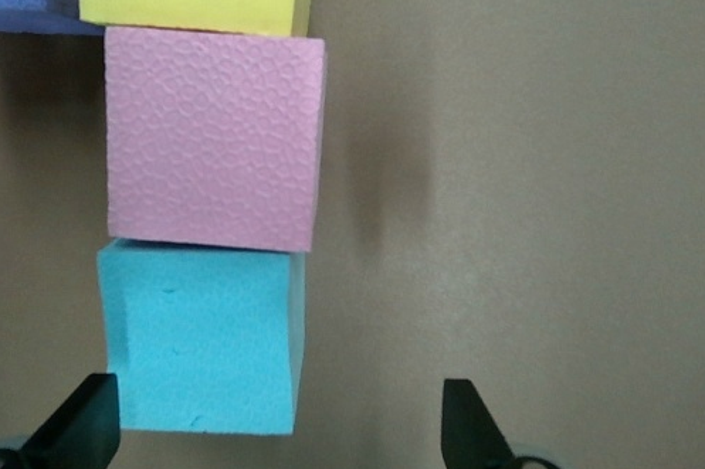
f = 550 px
<question>my fingertips and the light blue block at pixel [206, 320]: how far apart?</question>
<answer>3.4 centimeters</answer>
<question>Vertical misalignment, gripper frame, to the pink foam cube at pixel [213, 114]: how much and which way?</question>
<answer>8.6 centimeters up</answer>
<question>How far to the left or right of where the gripper is pointing is the pink foam cube at pixel [213, 114]?</question>
<answer>1.8 centimeters to the left</answer>
